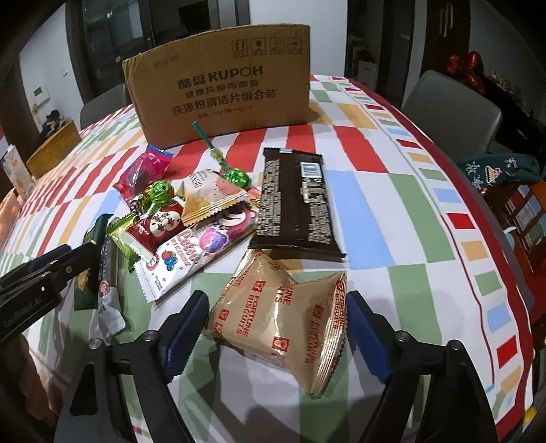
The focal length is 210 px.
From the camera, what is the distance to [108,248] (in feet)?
0.445

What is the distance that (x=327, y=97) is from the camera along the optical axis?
0.361 meters

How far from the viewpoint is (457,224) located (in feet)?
0.512

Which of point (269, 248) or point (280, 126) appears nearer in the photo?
point (269, 248)

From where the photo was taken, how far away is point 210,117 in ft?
0.767

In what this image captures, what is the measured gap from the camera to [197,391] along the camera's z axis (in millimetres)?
91

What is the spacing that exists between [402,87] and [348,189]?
2964 millimetres

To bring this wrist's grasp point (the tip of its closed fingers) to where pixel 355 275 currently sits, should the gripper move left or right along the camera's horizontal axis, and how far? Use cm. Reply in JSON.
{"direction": "right", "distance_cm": 5.3}

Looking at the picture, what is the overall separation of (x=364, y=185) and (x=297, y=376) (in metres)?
0.174

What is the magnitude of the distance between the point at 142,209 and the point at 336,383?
20.3cm

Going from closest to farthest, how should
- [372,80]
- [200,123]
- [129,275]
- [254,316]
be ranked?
[254,316]
[129,275]
[200,123]
[372,80]

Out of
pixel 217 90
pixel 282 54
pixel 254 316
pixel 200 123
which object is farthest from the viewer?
pixel 200 123

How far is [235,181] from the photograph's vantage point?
0.548 ft

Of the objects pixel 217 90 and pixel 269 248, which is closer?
pixel 269 248

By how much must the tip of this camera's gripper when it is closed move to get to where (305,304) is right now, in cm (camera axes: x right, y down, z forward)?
(1.3, -0.4, -3.5)

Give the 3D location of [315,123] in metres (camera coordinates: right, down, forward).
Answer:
(0.058, -0.162, 0.273)

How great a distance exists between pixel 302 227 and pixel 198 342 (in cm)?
10.0

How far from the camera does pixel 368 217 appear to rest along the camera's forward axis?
165 mm

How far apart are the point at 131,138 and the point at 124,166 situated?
0.408 ft

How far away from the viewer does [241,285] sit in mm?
108

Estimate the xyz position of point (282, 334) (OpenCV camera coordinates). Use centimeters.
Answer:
(0.3, 4.4, 8.5)

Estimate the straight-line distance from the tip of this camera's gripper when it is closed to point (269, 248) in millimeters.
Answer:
29

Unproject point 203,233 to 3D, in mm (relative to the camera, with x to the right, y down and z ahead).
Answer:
(-52, -1, 147)

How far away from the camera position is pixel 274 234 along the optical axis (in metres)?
0.131

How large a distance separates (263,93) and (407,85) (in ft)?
8.879

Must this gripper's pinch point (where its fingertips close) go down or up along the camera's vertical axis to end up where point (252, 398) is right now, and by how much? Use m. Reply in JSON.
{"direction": "down", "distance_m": 0.054}

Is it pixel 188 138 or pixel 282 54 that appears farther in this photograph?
pixel 188 138
